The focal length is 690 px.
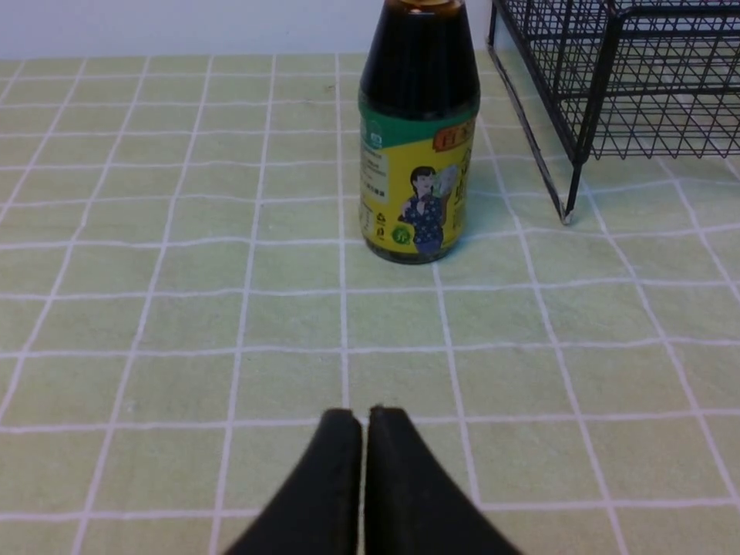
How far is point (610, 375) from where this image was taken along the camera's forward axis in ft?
1.000

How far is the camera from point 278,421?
284 mm

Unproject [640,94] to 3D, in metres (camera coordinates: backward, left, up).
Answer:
(-0.451, -0.171, 0.116)

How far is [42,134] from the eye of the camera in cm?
45.4

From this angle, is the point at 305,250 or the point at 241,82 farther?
the point at 241,82

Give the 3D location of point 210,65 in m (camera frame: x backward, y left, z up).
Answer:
(-0.531, 0.122, 0.162)

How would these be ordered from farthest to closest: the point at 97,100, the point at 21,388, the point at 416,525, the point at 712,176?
the point at 97,100 → the point at 712,176 → the point at 21,388 → the point at 416,525

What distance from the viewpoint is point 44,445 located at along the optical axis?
0.273 m

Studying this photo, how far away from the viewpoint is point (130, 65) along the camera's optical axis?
20.91 inches

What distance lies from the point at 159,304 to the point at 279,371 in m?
0.075

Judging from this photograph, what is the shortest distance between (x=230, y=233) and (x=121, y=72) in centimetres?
22.4

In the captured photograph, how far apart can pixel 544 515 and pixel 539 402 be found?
0.052 m

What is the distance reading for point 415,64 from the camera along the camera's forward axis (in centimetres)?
29.2

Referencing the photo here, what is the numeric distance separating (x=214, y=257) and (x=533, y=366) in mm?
169

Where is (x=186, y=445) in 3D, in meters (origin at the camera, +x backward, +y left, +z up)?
(-0.274, 0.073, -0.067)

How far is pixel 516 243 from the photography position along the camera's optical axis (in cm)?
37.2

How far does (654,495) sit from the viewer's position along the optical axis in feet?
0.860

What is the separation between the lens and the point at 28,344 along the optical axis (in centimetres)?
31.3

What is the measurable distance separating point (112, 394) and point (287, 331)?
80 millimetres

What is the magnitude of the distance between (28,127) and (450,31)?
1.025 feet

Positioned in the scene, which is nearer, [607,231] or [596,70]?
[596,70]

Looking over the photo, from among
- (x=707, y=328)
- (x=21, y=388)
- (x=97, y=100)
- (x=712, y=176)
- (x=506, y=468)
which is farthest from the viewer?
(x=97, y=100)

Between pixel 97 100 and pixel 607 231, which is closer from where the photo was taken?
pixel 607 231
